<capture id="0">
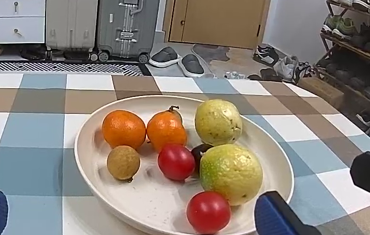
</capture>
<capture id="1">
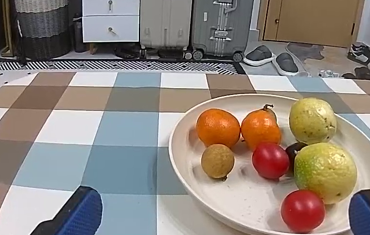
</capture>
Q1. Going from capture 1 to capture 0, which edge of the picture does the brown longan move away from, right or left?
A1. right

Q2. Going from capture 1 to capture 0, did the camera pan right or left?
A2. right

